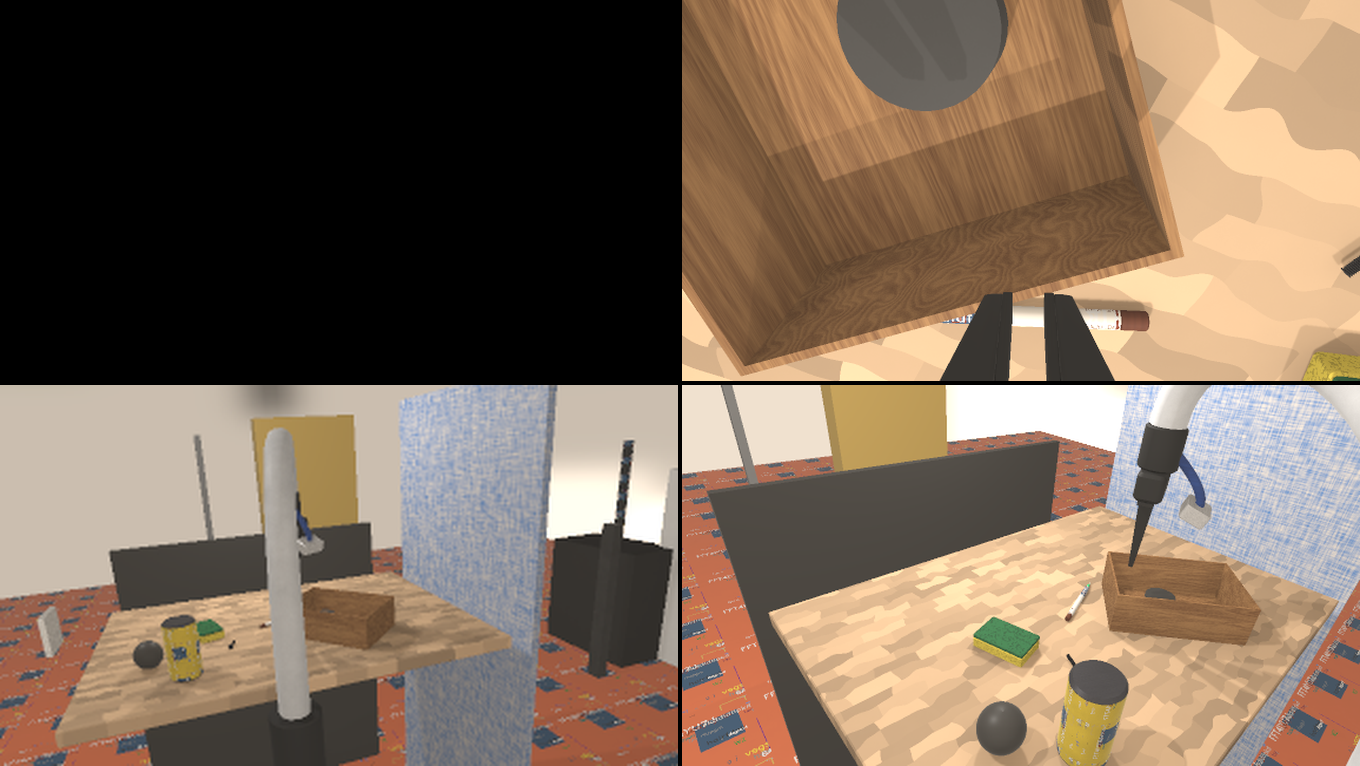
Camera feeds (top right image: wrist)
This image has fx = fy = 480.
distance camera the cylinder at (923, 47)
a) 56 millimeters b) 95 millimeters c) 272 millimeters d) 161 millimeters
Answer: d) 161 millimeters
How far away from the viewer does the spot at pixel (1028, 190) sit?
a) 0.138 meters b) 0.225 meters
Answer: b) 0.225 meters
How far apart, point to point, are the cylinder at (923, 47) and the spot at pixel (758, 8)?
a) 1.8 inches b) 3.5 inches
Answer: b) 3.5 inches
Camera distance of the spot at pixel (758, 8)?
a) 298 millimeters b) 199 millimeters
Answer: b) 199 millimeters
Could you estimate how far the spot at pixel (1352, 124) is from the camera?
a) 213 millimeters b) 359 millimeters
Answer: a) 213 millimeters
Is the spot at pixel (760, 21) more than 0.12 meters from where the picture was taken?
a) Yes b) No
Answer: a) Yes
